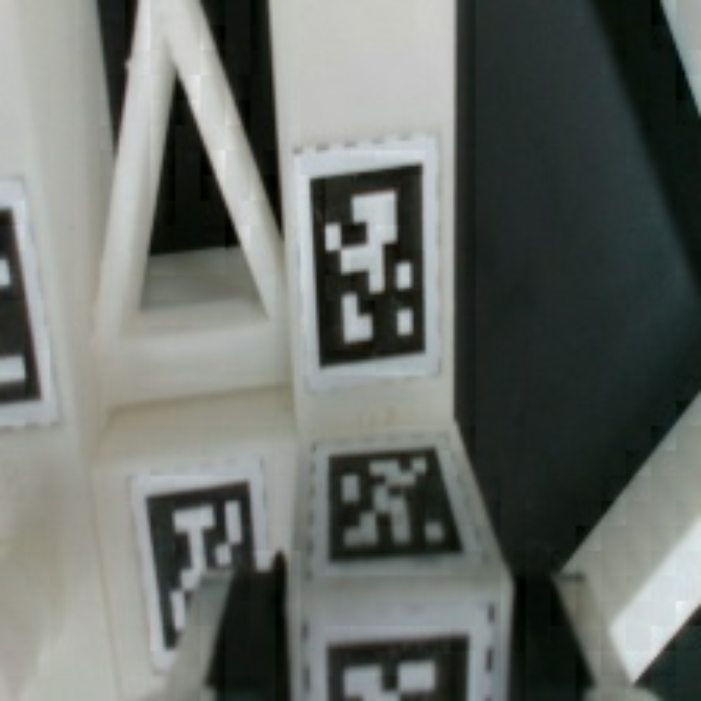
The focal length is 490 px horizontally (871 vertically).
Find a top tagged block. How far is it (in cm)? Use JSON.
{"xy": [367, 214], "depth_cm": 9.0}
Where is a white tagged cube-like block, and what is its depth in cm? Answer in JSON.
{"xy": [405, 586], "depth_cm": 7.0}
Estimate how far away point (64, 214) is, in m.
0.093
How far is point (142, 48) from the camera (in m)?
0.094
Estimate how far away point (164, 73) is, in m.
0.097
